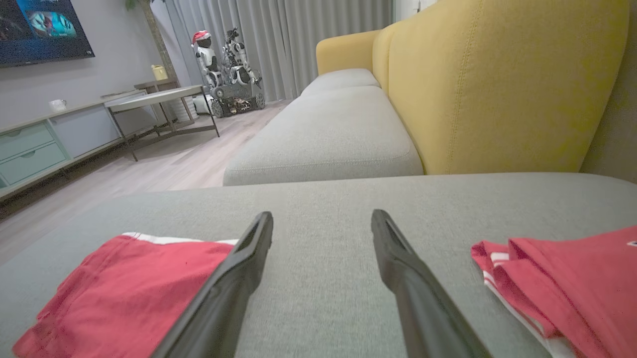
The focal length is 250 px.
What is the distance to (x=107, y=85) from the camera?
7.974 ft

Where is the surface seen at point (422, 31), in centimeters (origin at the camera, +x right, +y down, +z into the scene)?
(29.0, -46.8, 67.2)

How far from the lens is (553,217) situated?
0.949 feet

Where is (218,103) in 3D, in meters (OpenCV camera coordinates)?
(-1.308, -1.243, 3.176)

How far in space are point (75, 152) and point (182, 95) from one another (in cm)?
94.6

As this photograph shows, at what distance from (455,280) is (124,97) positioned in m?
3.088

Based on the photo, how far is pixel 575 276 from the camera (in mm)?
169

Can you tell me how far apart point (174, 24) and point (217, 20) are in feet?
2.079

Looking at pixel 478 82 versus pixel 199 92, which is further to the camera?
pixel 199 92

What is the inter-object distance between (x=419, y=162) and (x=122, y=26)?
3.579m

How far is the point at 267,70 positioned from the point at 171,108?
1449 millimetres

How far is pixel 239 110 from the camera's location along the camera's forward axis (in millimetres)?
3245

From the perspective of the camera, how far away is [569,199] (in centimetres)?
32.1

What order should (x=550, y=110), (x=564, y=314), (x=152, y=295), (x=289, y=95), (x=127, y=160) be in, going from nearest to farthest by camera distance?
(x=564, y=314) → (x=152, y=295) → (x=550, y=110) → (x=127, y=160) → (x=289, y=95)

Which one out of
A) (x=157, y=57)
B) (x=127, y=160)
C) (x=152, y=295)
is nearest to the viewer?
(x=152, y=295)

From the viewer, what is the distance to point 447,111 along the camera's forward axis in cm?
51.7

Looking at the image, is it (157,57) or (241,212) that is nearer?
(241,212)

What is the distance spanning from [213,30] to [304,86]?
4.782ft

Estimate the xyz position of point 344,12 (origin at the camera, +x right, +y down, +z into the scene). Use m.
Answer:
(0.330, -2.405, 3.109)

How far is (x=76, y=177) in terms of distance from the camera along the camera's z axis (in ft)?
6.461

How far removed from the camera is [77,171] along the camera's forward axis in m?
2.116

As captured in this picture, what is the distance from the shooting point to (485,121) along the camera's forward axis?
479mm
